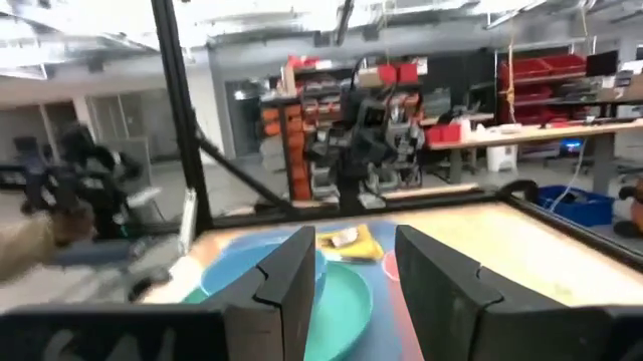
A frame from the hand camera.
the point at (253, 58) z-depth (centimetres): 512.0
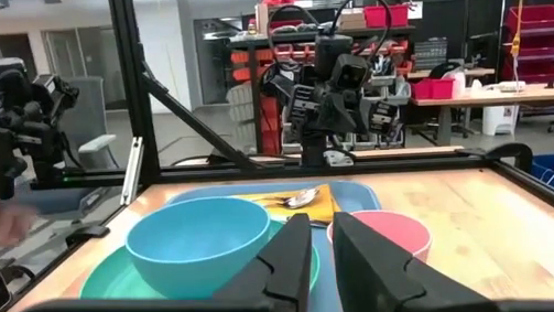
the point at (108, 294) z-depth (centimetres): 38.5
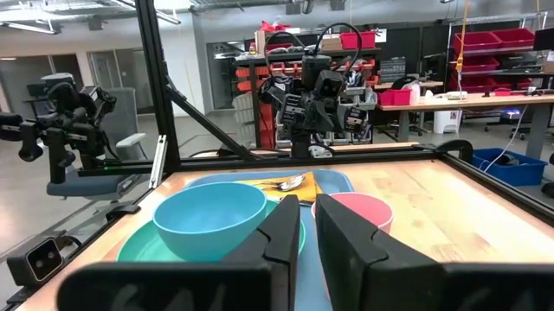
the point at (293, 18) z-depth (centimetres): 515.4
